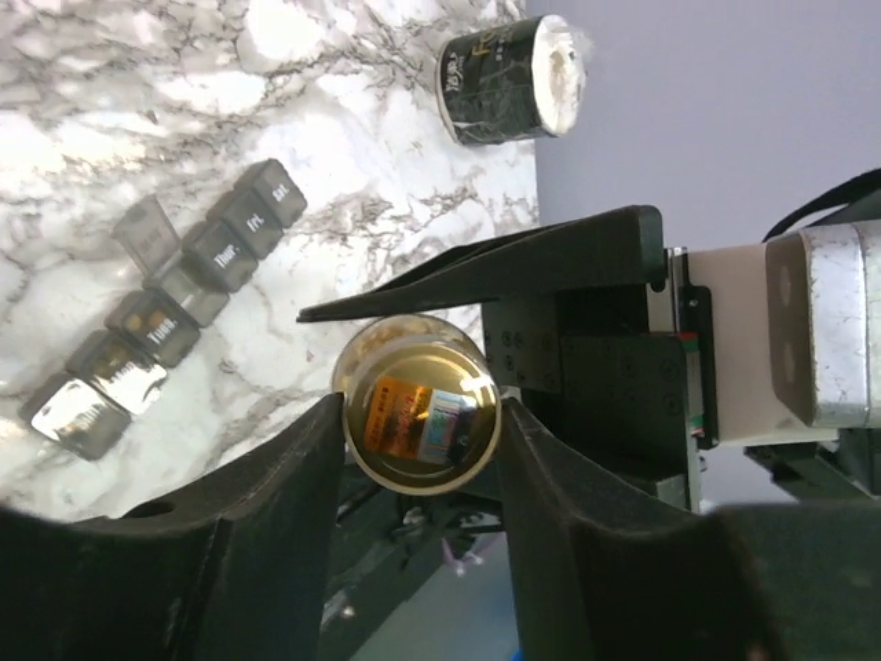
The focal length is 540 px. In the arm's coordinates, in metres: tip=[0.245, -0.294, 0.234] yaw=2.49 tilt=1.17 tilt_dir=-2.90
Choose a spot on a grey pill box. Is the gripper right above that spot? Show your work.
Grey pill box: at (69, 412)
Where the gripper would land: (93, 360)
Gap right in the image ≈ -0.011 m
Gap up in the image ≈ -0.025 m
Image right, in the arm's axes = (cos(yaw), sin(yaw)) = (cos(2.49), sin(2.49)) = (-0.795, 0.606)
Image up, in the arm's axes = (-sin(yaw), cos(yaw)) = (-0.606, -0.795)
Move = gap right × image right + gap up × image up = -0.011 × (-0.795, 0.606) + (-0.025) × (-0.606, -0.795) = (0.024, 0.013) m
Target = tip + move = (0.245, -0.294) + (0.024, 0.013) = (0.269, -0.281) m
Length of the move = √(0.024² + 0.013²) = 0.027 m
Lined up (within 0.02 m)? 0.027 ≥ 0.02, so no
